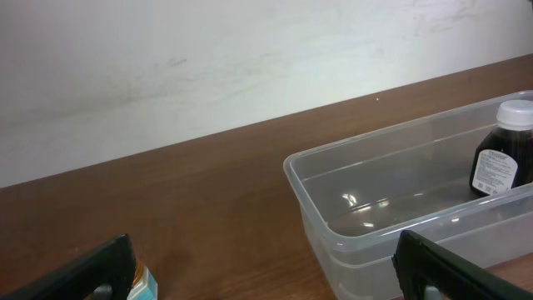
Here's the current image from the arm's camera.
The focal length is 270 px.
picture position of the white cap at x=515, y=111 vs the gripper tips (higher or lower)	higher
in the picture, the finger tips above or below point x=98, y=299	above
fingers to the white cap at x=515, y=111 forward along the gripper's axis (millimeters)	178
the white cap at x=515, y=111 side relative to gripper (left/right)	right
